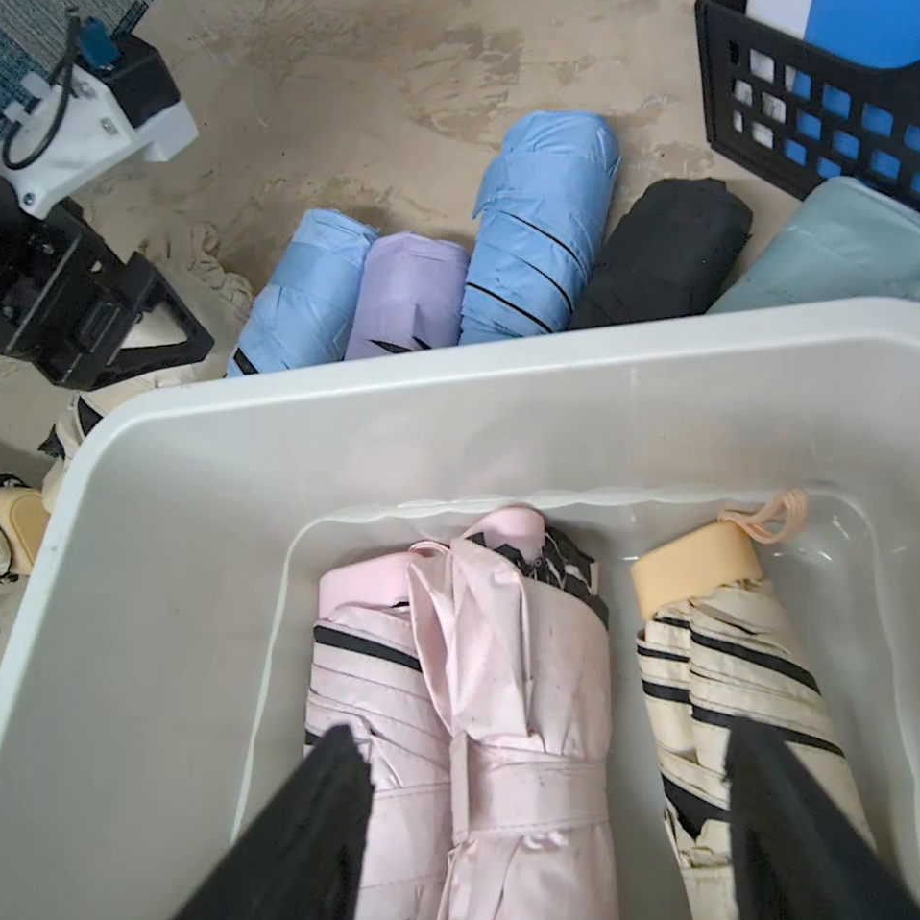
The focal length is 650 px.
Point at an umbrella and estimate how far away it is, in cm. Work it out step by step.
Position in the image: (508, 607)
Opposite edges: (451, 747), (610, 739)
Size in the image = √((610 − 451)² + (747 − 739)²) = 159 px
Real size ≈ 5.9 cm
Distance = focal length × real size / size in the image = 650 × 5.9 / 159 = 24.1 cm
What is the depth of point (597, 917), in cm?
21.1
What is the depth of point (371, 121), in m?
0.498
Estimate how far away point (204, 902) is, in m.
0.064
